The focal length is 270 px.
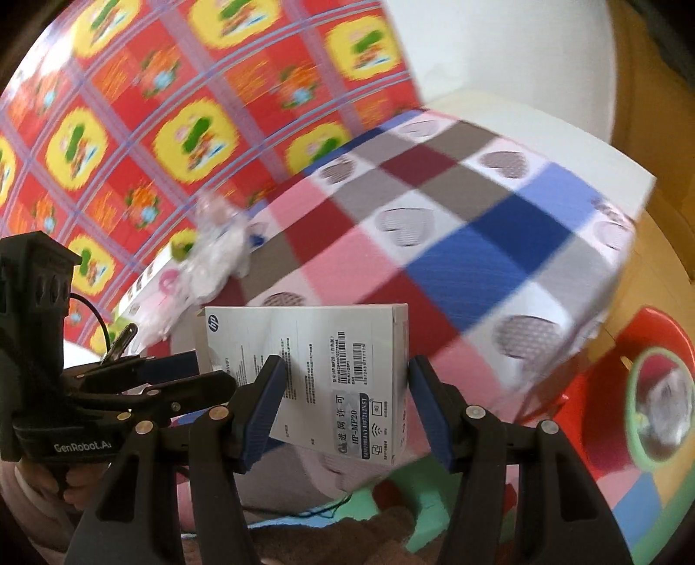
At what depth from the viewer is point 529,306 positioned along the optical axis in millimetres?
157

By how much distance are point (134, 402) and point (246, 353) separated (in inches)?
2.78

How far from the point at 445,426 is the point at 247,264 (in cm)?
29.2

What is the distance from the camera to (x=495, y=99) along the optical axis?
0.317 metres

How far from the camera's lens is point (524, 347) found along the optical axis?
0.481 ft

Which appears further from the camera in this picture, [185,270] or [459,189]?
[185,270]

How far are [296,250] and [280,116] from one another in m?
0.221

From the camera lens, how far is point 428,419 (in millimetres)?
85

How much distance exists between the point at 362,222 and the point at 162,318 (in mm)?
318

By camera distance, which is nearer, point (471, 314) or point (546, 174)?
point (471, 314)

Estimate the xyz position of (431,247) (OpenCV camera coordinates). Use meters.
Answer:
(0.070, -0.037, 0.215)

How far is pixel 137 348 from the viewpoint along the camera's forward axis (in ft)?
1.111

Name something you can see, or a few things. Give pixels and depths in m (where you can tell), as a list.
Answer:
- green ring [652,391]
- carton [322,370]: 0.117 m

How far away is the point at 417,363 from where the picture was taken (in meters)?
0.106

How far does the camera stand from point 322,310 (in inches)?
4.66

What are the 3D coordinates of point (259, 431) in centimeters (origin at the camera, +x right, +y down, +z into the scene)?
(-3.1, 4.8, 7.9)

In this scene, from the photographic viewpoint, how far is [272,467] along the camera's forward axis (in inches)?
6.59

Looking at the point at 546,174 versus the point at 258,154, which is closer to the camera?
the point at 546,174
